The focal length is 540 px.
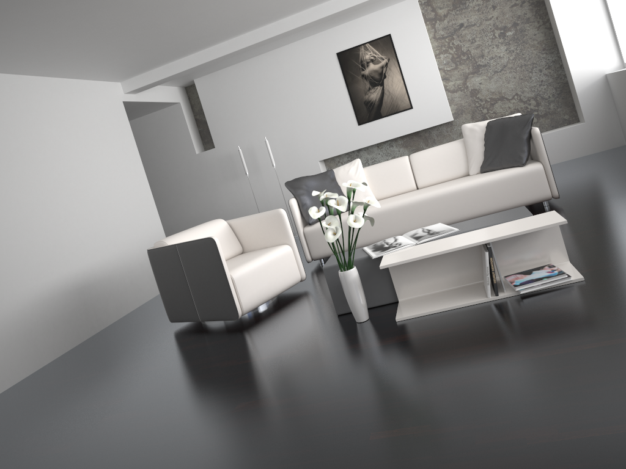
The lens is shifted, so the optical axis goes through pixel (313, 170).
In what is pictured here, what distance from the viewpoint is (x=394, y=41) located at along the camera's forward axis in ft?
22.7

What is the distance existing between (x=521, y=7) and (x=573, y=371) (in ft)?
19.1

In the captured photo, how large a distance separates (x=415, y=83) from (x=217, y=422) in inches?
210

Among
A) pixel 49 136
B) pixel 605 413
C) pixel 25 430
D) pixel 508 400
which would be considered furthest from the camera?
pixel 49 136

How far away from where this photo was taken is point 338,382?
239 centimetres

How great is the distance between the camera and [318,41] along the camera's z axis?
23.5ft

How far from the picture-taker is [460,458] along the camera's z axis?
5.29ft

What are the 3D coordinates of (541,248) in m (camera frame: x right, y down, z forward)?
(1.26, 0.43, 2.97)

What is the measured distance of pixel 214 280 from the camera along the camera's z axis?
378cm

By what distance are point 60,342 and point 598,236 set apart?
4227 mm

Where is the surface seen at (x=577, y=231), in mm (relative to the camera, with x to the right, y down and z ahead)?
(1731, 405, 3524)

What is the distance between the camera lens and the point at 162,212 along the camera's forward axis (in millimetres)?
8037

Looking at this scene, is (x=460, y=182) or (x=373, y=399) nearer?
(x=373, y=399)

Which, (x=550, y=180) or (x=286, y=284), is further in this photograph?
(x=550, y=180)

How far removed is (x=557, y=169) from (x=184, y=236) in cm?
426

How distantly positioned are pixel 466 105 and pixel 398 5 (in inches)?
61.3

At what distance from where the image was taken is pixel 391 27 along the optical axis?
6.89 meters

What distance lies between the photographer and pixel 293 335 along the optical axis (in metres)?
3.21

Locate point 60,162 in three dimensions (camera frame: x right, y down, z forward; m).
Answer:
(-2.42, -0.07, 5.16)

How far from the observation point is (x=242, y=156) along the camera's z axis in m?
7.38

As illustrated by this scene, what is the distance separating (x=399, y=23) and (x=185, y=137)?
340 cm

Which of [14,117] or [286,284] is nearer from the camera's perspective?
[286,284]

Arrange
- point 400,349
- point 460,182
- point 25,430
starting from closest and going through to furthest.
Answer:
point 400,349, point 25,430, point 460,182
